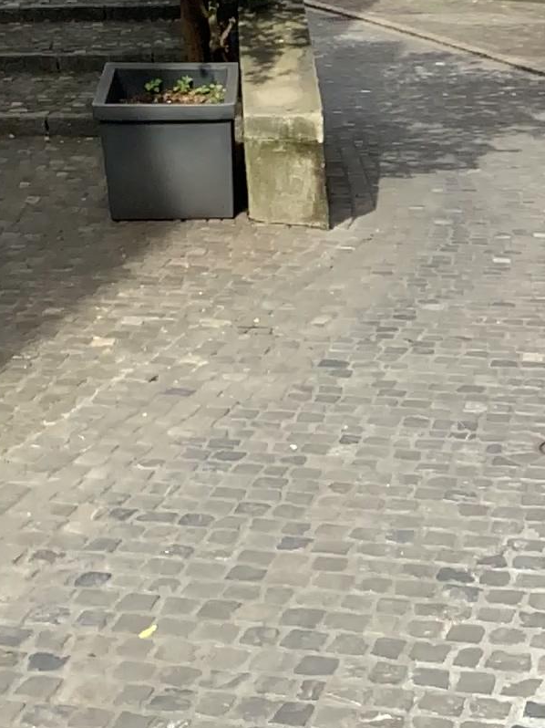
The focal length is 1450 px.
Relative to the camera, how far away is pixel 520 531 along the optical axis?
3711 mm

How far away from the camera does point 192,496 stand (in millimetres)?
4027

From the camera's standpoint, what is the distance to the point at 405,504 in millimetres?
3922

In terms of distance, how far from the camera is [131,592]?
11.4 ft

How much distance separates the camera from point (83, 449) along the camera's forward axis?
14.5ft

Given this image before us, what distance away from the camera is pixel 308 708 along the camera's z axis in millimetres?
2942

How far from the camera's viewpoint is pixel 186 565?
362 cm
